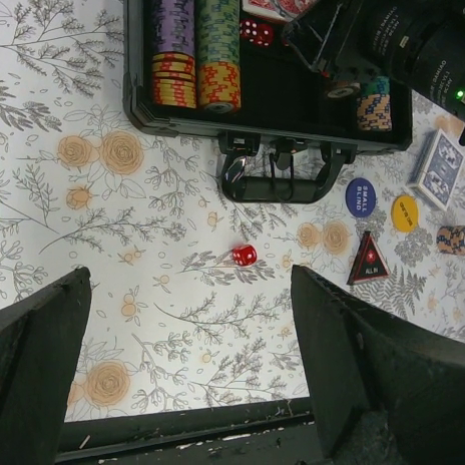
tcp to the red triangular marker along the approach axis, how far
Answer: The approach depth from the fingertips to the red triangular marker is about 18.3 cm.
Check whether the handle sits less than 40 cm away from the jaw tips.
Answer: yes
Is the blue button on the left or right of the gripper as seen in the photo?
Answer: The lateral correction needed for the blue button is to the right.
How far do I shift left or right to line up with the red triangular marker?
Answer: Centering the tool tip on the red triangular marker calls for a sideways translation of 21.3 cm to the right.
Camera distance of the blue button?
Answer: The distance from the camera to the blue button is 46.9 cm.
